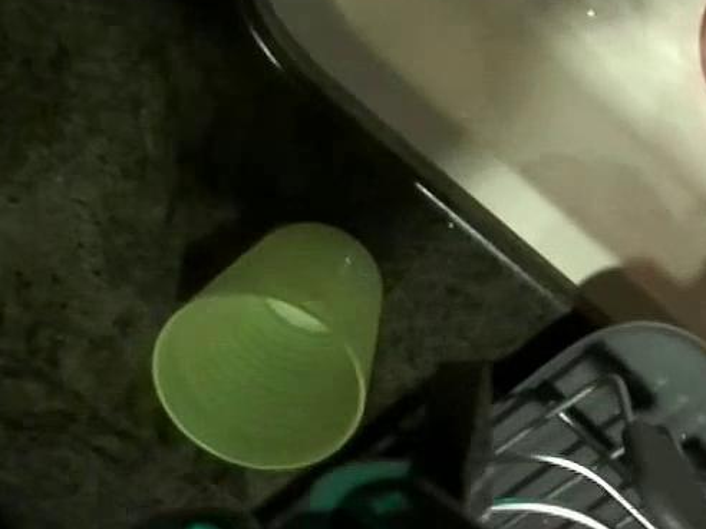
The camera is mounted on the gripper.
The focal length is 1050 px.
Seen from the camera, pixel (240, 288) lies at a depth of 38 cm.
The distance from the camera to the yellow-green cup at (270, 349) is 39 cm.
The camera sees the speckled stone counter at (32, 103) at a depth of 45 cm.
Seen from the camera, pixel (689, 281) lies at a depth of 51 cm.
Measured from the camera, pixel (623, 296) sits behind pixel (347, 415) by 8 cm.
Between the speckled stone counter at (32, 103) and the yellow-green cup at (270, 349), the distance is 15 cm.
